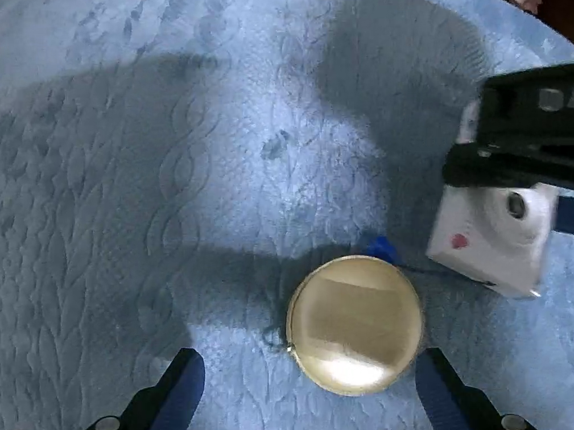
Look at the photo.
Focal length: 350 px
From the viewpoint of this photo, the round gold compact is 12.3 centimeters away.
The round gold compact measures 5.1 centimeters across.
